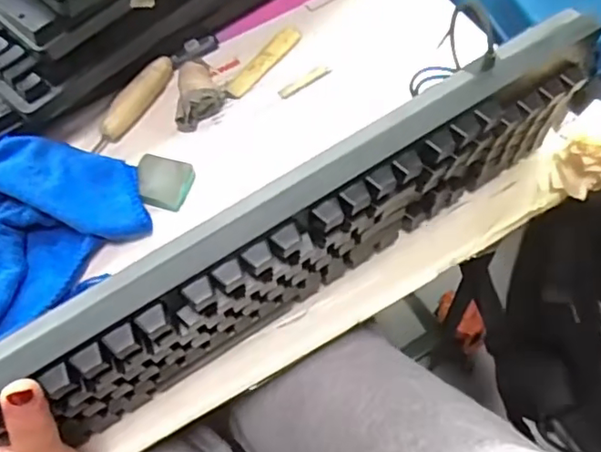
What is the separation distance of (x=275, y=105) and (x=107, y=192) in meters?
0.17

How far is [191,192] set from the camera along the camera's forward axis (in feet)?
1.66

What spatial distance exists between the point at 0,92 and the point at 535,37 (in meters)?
0.41

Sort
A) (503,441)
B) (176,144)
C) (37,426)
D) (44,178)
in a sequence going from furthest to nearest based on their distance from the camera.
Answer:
(176,144)
(44,178)
(503,441)
(37,426)

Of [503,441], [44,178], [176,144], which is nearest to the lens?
[503,441]

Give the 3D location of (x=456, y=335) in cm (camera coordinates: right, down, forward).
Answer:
(25.3, 17.8, 97.4)

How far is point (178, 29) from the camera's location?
0.54m

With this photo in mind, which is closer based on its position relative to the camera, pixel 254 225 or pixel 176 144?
pixel 254 225

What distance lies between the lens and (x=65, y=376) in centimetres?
31.0

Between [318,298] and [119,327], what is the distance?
172 millimetres

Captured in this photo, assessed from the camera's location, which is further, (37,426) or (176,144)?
(176,144)

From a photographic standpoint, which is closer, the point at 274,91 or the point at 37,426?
the point at 37,426

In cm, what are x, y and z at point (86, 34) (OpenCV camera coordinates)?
(-17.0, -15.3, 47.8)

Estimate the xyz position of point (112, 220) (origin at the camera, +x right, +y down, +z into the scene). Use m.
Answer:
(-0.145, -0.005, 0.463)

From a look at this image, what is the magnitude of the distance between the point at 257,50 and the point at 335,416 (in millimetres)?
337

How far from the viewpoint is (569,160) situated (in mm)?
465

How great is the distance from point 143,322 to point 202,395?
0.13m

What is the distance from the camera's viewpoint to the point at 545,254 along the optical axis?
564 millimetres

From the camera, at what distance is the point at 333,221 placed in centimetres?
34.3

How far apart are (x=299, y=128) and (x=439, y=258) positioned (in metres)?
0.17

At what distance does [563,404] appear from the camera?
60.0 centimetres

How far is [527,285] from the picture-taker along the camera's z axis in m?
0.60

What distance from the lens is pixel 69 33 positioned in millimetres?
470
